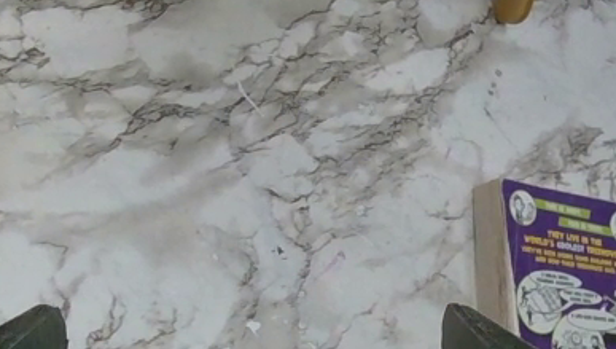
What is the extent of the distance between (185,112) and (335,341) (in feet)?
0.516

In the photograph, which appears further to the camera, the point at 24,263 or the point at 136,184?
the point at 136,184

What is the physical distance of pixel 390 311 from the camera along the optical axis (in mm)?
415

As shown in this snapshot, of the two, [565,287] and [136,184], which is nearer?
[136,184]

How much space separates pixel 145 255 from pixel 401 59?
22.3 cm

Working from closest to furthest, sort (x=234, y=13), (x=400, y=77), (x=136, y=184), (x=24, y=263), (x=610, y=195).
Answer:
(x=24, y=263), (x=136, y=184), (x=234, y=13), (x=400, y=77), (x=610, y=195)

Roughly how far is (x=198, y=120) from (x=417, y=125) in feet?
0.497

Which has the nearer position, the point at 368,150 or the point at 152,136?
the point at 152,136

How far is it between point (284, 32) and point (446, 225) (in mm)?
161

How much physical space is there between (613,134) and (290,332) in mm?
318

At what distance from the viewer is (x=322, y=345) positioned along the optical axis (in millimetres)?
389

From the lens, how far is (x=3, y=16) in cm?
36.8

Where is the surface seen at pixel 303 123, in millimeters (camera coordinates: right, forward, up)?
(-4, 428, 30)

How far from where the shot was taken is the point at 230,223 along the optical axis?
1.270 feet

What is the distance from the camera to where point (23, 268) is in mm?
333

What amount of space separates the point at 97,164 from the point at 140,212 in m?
0.034

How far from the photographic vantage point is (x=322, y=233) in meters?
0.410

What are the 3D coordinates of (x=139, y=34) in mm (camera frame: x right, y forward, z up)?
(-97, 398, 79)

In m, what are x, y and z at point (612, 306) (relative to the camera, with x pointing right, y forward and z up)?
(0.203, 0.461, -0.089)

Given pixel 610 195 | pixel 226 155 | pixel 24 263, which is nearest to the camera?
pixel 24 263

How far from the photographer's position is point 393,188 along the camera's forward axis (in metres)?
0.441

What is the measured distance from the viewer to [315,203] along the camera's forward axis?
41.5 cm

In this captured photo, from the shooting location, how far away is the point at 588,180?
1.703 feet
